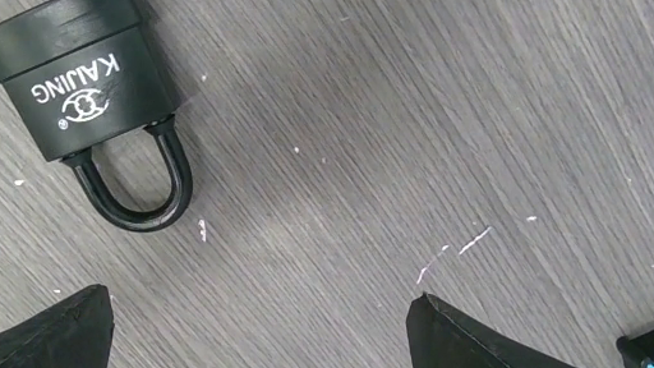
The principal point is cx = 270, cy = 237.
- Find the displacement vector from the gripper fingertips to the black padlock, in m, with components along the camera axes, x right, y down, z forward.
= -0.063, -0.076, 0.031
